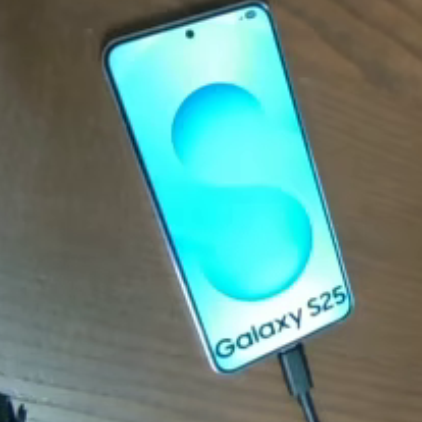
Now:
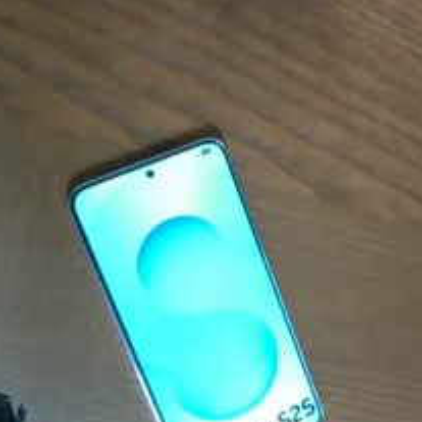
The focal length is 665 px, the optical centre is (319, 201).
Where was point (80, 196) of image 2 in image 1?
[114, 53]
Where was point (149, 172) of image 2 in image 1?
[189, 32]
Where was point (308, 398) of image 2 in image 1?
[340, 286]
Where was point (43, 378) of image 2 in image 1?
[71, 242]
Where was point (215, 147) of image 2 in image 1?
[260, 11]
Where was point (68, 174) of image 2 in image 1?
[102, 28]
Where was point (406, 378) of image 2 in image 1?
out of view
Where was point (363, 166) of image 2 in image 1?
[414, 48]
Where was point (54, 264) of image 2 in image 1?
[84, 123]
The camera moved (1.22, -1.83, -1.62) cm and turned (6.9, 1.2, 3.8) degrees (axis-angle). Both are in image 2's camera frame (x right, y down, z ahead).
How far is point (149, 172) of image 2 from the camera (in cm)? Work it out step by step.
Match in image 1: (189, 32)
Lens distortion: small
Without the rotation = (189, 32) rotated by (-6.9, -1.2, -3.8) degrees = (169, 124)
Parallax in y = 124 − 172 = -48 px
Pixels from centre = 124 − 201 = -77 px
Depth = (focal length × move down − pixels from centre × move ahead) ÷ parallax = (665 × (-1.83) − (-77) × (-1.62)) ÷ (-48) = (-1216.95 − 124.74) ÷ (-48) = -1341.69 ÷ (-48) = 28.0 cm
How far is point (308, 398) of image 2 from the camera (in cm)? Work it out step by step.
Match in image 1: (340, 286)
Lens distortion: small
Without the rotation = (340, 286) rotated by (-6.9, -1.2, -3.8) degrees = (335, 368)
Parallax in y = 368 − 398 = -30 px
Pixels from centre = 368 − 201 = 167 px
Depth = (focal length × move down − pixels from centre × move ahead) ÷ parallax = (665 × (-1.83) − 167 × (-1.62)) ÷ (-30) = (-1216.95 − (-270.54)) ÷ (-30) = -946.41 ÷ (-30) = 31.5 cm
